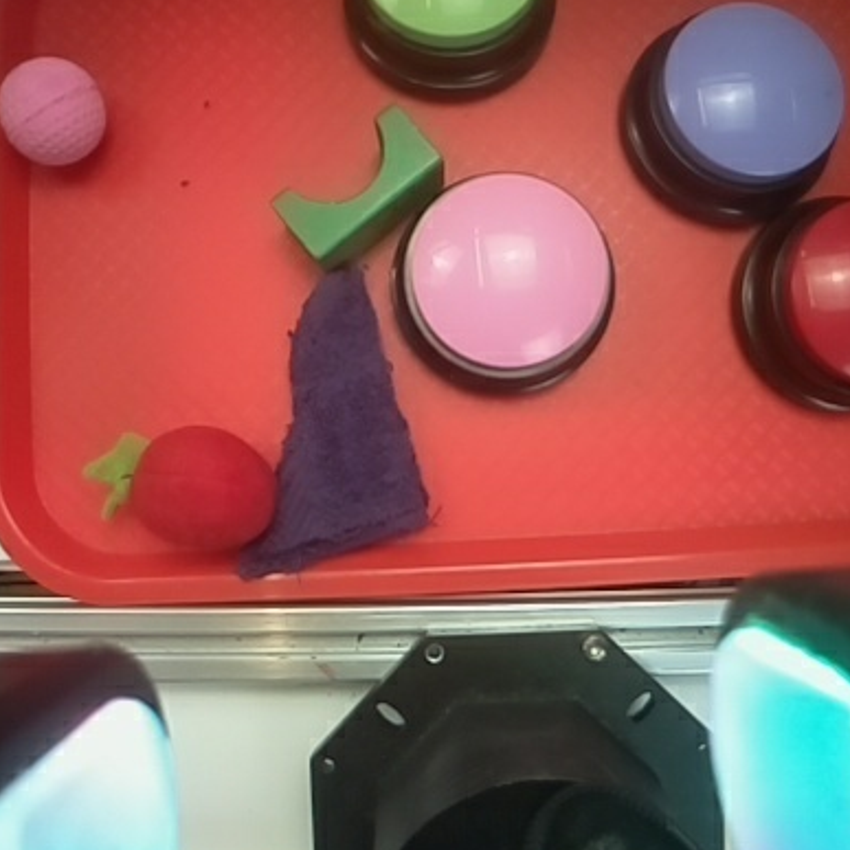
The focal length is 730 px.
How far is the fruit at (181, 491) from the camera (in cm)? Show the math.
True size: about 4.1 cm
Endpoints: (181, 429), (181, 547)
Size in the image = 547 - 429 = 118 px
Distance from the camera = focal length * true size / size in the image = 730 * 4.1 / 118 = 25.4 cm
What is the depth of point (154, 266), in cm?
28.5
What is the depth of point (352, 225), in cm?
25.5
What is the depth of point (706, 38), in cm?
26.1
